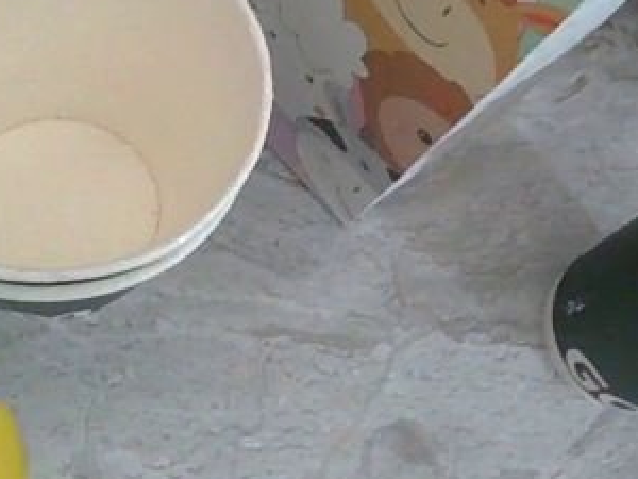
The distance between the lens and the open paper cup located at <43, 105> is 26.8 cm.
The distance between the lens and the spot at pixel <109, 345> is 29.0 cm.
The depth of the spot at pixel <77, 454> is 28.0 cm.
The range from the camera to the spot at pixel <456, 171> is 34.0 cm.
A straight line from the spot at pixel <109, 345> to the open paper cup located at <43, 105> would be 8.1 cm long.
